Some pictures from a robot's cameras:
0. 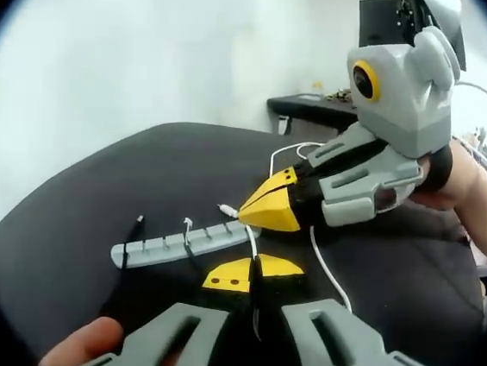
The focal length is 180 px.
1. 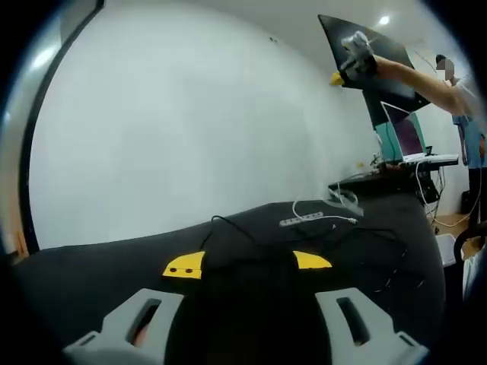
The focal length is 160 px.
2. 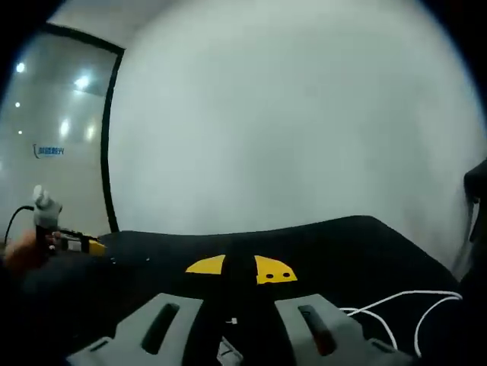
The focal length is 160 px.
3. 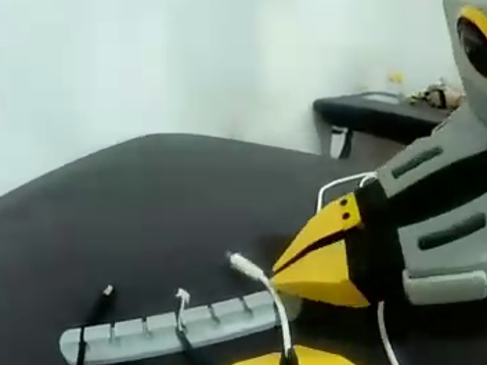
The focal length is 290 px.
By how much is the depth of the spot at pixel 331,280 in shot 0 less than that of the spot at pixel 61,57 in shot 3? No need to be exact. 24 cm
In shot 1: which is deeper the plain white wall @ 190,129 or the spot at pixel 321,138 the spot at pixel 321,138
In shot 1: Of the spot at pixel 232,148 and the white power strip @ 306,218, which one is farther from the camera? the spot at pixel 232,148
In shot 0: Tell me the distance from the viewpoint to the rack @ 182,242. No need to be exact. roughly 13 cm
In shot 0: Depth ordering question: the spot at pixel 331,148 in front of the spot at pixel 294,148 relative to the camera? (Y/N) Y
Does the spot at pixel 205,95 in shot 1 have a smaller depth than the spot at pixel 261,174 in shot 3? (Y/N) N
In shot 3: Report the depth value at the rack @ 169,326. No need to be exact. roughly 12 cm
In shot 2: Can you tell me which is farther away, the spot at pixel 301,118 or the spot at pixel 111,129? the spot at pixel 111,129
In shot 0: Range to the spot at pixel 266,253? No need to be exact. roughly 13 cm
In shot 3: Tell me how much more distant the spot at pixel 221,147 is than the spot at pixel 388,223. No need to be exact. roughly 32 cm
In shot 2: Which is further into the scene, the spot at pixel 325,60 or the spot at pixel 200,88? the spot at pixel 200,88
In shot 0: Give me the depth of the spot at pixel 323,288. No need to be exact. roughly 10 cm
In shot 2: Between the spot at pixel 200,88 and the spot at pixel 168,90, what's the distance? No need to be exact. roughly 19 cm
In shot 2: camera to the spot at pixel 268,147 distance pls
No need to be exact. roughly 45 cm
